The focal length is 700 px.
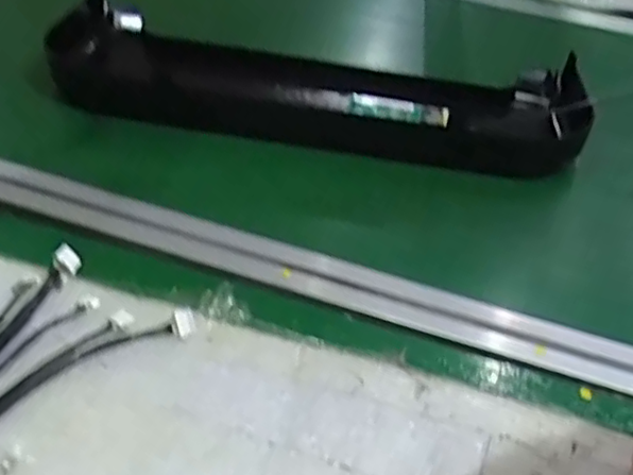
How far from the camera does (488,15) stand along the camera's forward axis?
934mm

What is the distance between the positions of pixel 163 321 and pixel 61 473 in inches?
3.87

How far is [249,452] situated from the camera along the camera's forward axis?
1.116 feet

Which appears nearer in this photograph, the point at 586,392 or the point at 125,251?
the point at 586,392

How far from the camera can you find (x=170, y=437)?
0.342m

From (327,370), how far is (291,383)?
0.022 meters

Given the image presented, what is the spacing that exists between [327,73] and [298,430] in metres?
0.412

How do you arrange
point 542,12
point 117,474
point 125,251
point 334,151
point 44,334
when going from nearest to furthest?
point 117,474 < point 44,334 < point 125,251 < point 334,151 < point 542,12

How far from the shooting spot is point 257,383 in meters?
0.375

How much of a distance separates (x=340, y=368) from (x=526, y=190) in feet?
0.856

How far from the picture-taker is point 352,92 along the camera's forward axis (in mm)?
646

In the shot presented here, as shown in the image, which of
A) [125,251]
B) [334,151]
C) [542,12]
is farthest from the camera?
[542,12]

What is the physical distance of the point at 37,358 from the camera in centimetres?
37.1

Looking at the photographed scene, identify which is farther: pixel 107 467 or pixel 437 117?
pixel 437 117

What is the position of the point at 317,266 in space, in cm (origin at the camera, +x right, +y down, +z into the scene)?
(0.0, 1.9, 46.8)

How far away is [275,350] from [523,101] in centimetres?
41.3

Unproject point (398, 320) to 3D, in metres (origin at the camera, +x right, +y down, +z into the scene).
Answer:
(0.052, 0.052, 0.440)

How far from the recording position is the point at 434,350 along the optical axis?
0.421 metres

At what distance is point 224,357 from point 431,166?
0.278 metres

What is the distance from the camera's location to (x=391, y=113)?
2.120 feet

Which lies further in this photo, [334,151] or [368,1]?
[368,1]

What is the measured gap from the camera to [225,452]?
13.34 inches

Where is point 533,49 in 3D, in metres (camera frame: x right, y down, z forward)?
(0.293, -0.254, 0.936)
